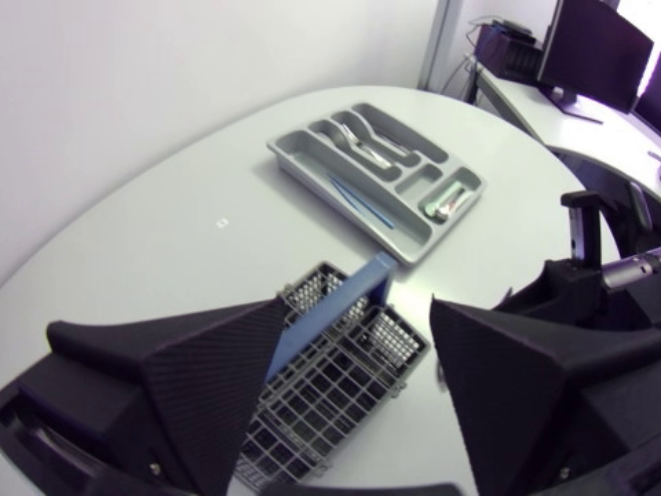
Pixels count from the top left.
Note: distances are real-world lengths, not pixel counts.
A straight line from point (152, 309) to point (518, 197) would be twenty-nine inches long.
The scene depth at point (102, 222) is twenty inches.
Point (468, 426) sits three inches from the camera.
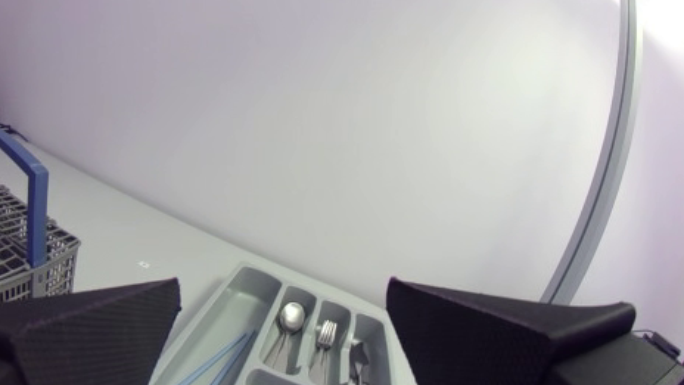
A straight line from point (549, 252) to point (128, 220) would be forty-three inches long.
The scene depth at point (314, 357) is eighteen inches.
Point (128, 220) sits twenty-four inches from the camera.
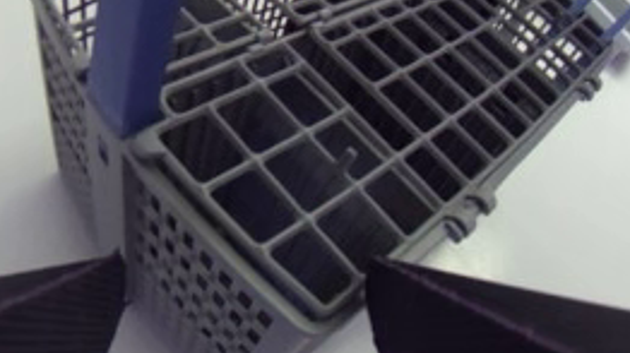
A straight line from point (566, 123) to point (381, 270) would be thirteen inches long.
The scene depth at point (34, 80) is eleven inches.
Point (381, 270) sits four inches from the camera.
